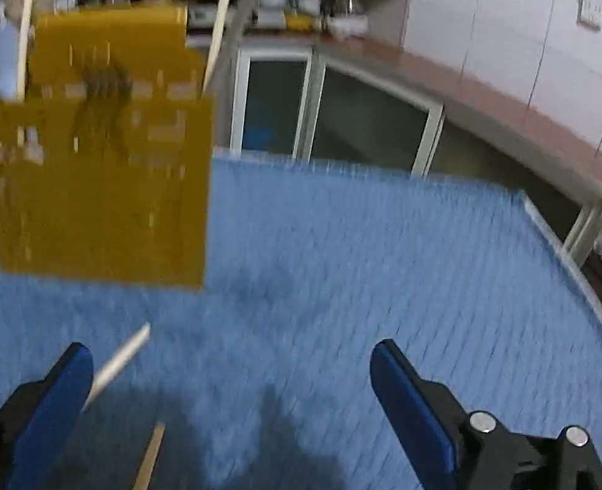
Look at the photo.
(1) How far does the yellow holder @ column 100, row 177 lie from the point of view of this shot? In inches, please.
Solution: 7.1
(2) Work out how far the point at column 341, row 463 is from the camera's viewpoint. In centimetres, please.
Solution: 17.1
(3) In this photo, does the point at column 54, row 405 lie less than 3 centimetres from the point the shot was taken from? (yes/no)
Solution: No
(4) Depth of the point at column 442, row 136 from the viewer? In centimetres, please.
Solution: 97.6
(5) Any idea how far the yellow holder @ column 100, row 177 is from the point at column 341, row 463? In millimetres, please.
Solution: 198
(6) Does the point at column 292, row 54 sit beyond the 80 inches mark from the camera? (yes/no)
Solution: No
